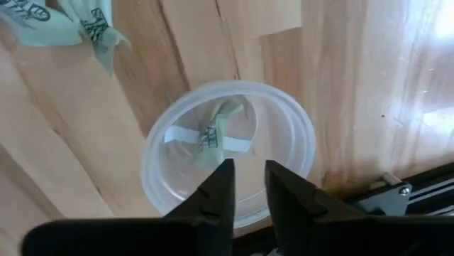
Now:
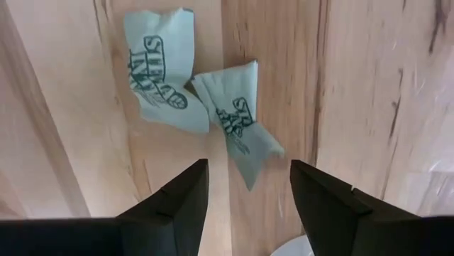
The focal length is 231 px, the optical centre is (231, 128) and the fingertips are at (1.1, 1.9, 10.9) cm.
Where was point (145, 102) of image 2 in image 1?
[14, 25]
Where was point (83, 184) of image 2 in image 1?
out of view
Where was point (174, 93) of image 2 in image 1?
[34, 5]
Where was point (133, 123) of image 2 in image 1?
[16, 54]
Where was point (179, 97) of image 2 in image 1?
[39, 9]
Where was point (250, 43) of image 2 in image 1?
out of view
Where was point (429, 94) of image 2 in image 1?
out of view
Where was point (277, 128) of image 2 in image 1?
[131, 29]
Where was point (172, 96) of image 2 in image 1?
[32, 8]
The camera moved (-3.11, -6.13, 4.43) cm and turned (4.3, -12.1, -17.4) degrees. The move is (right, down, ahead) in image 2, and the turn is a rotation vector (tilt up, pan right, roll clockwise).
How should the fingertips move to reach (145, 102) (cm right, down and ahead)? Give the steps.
In image 1: (14, 25)
Lens distortion: small
Corrected for the turn = (14, 25) rotated by (-4.3, 12.1, 17.4) degrees = (126, 14)
Shift in y = 14 − 102 = -88 px
Pixels from centre = 14 − 128 = -114 px
Depth = (focal length × move down − pixels from centre × move ahead) / shift = (231 × (-6.13) − (-114) × 4.43) / (-88) = (-1416.03 − (-505.02)) / (-88) = -911.01 / (-88) = 10.4 cm
Right of the camera = (x − centre x) × depth / focal length = (145 − 231) × 10.4 / 231 = -3.9 cm
Down from the camera = (y − centre y) × depth / focal length = (102 − 128) × 10.4 / 231 = -1.2 cm
From the fingertips = (right, down, depth) − fingertips = (-3.9, -1.2, 10.4) − (1.1, 1.9, 10.9) = (-5.0, -3.1, -0.5) cm
Would closing now pinch that exact spot? no
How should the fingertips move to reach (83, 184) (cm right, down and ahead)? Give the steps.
In image 1: out of view, so can't triangulate
Depth ≈ 12.9 cm
Right of the camera = (x − centre x) × depth / focal length = (83 − 231) × 12.9 / 231 = -8.3 cm
Down from the camera = (y − centre y) × depth / focal length = (184 − 128) × 12.9 / 231 = 3.1 cm
From the fingertips = (right, down, depth) − fingertips = (-8.3, 3.1, 12.9) − (1.1, 1.9, 10.9) = (-9.4, 1.2, 2.0) cm
Would closing now pinch that exact spot? no
